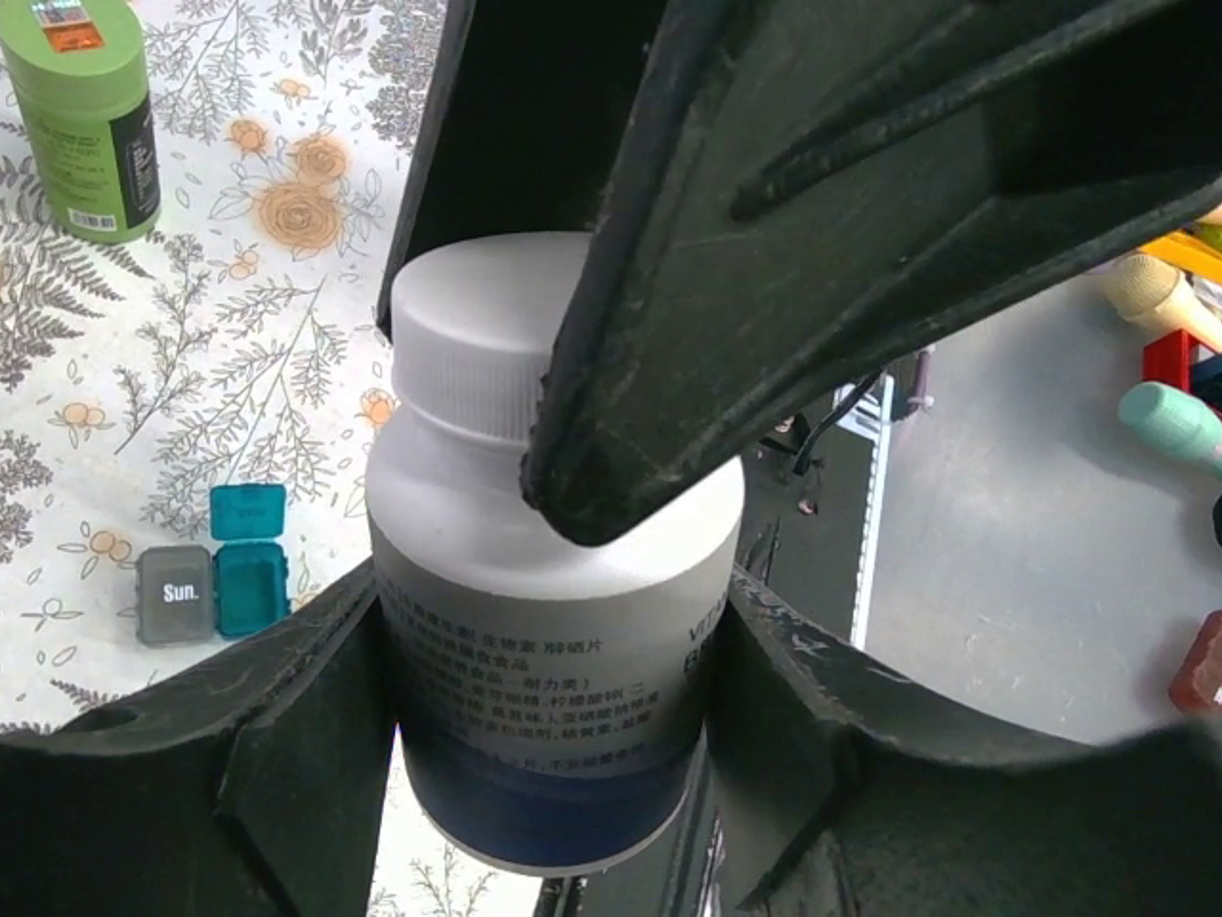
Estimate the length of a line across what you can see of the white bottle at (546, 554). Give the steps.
True span ≈ 4.5 cm
Opposite edges: (377, 573), (736, 533)
Span in pixels = sqrt((736 - 377)^2 + (573 - 533)^2) = 361 px
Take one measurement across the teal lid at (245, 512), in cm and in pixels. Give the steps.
True span ≈ 2.7 cm
Opposite edges: (210, 512), (283, 512)
Span in pixels = 283 - 210 = 73 px
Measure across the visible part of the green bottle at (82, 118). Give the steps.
True span ≈ 4.8 cm
Opposite edges: (25, 125), (150, 111)
Span in pixels = sqrt((150 - 25)^2 + (125 - 111)^2) = 126 px
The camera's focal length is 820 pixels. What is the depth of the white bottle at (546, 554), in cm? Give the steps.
Distance = focal length * true span / span in pixels = 820 * 4.5 / 361 = 10.2 cm
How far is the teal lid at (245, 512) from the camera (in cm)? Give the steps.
Distance = focal length * true span / span in pixels = 820 * 2.7 / 73 = 30.3 cm
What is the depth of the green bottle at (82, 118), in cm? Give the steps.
Distance = focal length * true span / span in pixels = 820 * 4.8 / 126 = 31.2 cm
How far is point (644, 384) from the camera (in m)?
0.078
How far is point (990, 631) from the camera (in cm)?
49.8
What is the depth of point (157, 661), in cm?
33.6
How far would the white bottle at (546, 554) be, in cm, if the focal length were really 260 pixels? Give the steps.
Distance = focal length * true span / span in pixels = 260 * 4.5 / 361 = 3.2 cm
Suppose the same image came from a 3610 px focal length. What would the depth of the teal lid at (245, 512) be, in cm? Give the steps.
Distance = focal length * true span / span in pixels = 3610 * 2.7 / 73 = 133.5 cm
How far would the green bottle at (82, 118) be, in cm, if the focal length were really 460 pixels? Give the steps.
Distance = focal length * true span / span in pixels = 460 * 4.8 / 126 = 17.5 cm
